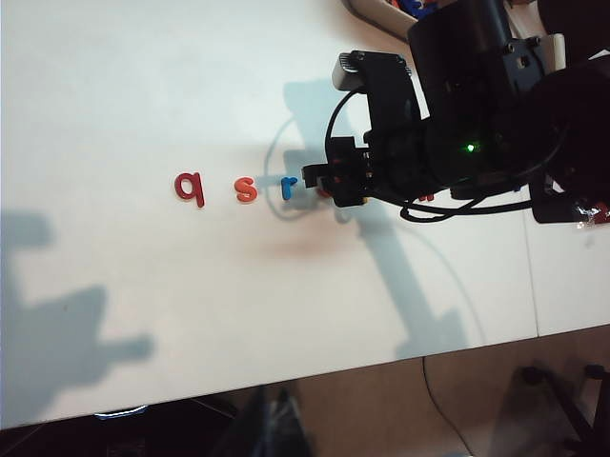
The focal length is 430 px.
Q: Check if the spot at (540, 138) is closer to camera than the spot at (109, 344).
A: yes
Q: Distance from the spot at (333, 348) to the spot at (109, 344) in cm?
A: about 20.9cm
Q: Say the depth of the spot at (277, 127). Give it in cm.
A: about 45.2cm
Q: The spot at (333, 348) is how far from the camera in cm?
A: about 44.4cm
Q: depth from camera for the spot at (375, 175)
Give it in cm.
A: about 35.7cm
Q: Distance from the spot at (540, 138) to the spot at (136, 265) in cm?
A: about 31.3cm
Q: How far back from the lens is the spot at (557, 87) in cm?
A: about 21.7cm
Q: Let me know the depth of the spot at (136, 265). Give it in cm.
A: about 36.8cm
